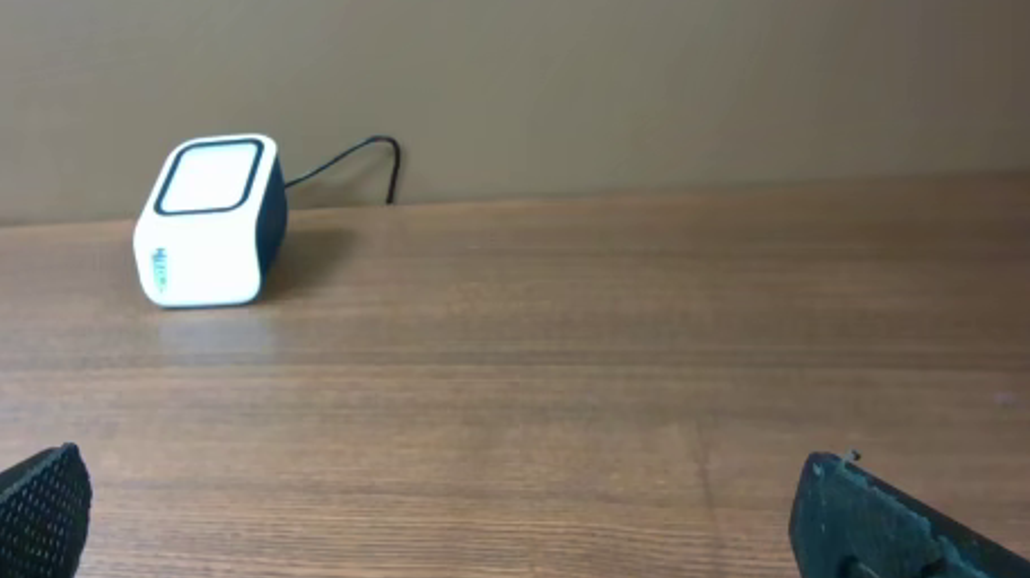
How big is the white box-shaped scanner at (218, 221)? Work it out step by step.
Physical size: about 10.4 cm
Opposite edges: (138, 221), (285, 221)
Apparent size = 285 - 138 = 147 px
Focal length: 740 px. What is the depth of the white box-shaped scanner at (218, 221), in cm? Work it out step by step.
Depth = focal length * physical size / apparent size = 740 * 10.4 / 147 = 52.4 cm
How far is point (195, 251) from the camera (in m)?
0.500
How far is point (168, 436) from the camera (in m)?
0.395
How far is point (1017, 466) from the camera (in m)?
0.313
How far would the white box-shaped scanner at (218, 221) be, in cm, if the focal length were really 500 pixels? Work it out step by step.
Depth = focal length * physical size / apparent size = 500 * 10.4 / 147 = 35.4 cm
